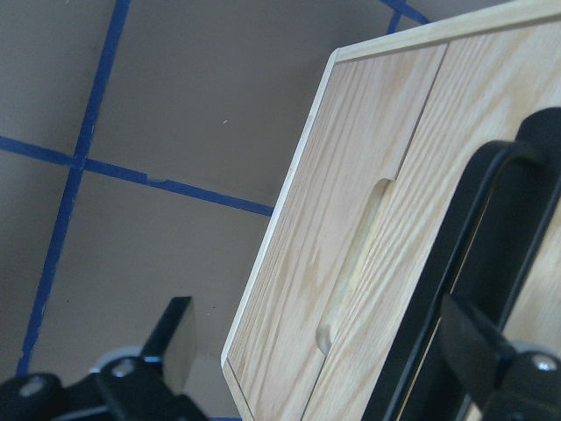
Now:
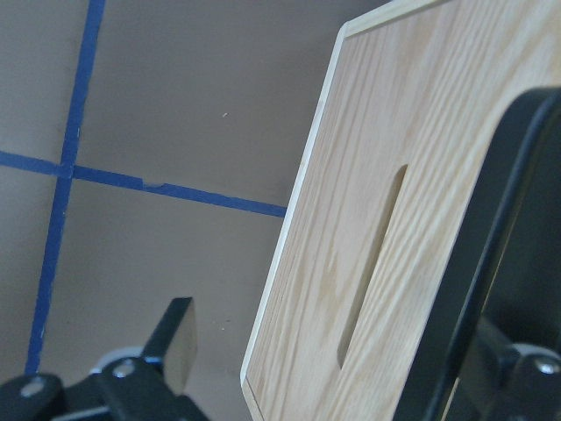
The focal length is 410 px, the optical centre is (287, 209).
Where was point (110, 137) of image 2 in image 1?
[121, 134]
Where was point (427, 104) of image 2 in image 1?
[403, 131]
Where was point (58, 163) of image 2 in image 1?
[71, 155]
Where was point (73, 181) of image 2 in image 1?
[83, 173]
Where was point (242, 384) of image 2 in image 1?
[222, 365]
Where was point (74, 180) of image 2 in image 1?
[84, 171]
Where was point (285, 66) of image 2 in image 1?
[281, 82]
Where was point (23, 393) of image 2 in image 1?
on the gripper
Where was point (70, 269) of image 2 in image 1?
[74, 253]
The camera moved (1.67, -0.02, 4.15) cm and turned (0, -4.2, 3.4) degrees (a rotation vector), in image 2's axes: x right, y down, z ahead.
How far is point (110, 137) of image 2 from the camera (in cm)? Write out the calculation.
In image 1: (121, 134)
Lens distortion: small
Without the rotation = (121, 134) rotated by (0, 4.2, -3.4) degrees = (151, 145)
Disparity in x = 151 - 110 = 41 px
Pixels from centre = 151 - 287 = -136 px
Depth = (focal length × move right - pixels from centre × move ahead) / disparity = (410 × 1.67 - (-136) × 4.15) / 41 = (684.7 - (-564.4)) / 41 = 1249.1 / 41 = 30.5 cm
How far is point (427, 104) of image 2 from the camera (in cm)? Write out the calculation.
In image 1: (403, 131)
Lens distortion: small
Without the rotation = (403, 131) rotated by (0, 4.2, -3.4) degrees = (431, 121)
Disparity in y = 121 - 104 = 17 px
Pixels from centre = 121 - 209 = -88 px
Depth = (focal length × move down - pixels from centre × move ahead) / disparity = (410 × (-0.02) - (-88) × 4.15) / 17 = (-8.2 - (-365.2)) / 17 = 357 / 17 = 21.0 cm
